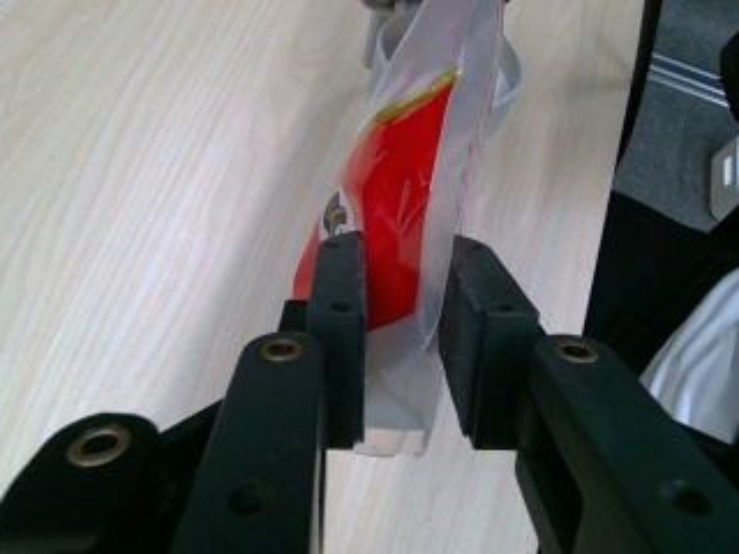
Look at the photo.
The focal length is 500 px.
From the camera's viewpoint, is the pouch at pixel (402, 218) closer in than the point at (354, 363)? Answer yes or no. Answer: no
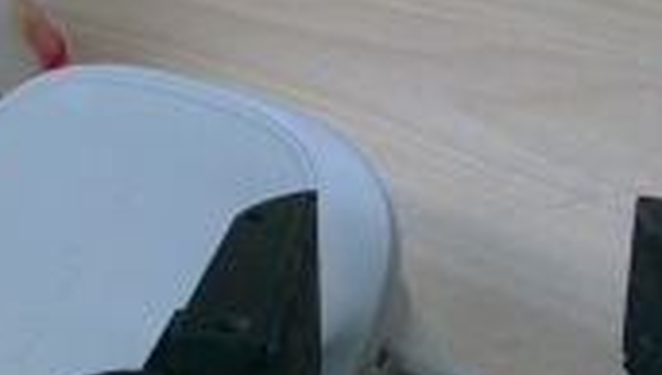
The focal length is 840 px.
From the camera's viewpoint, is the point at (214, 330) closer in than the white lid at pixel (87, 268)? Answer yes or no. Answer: yes
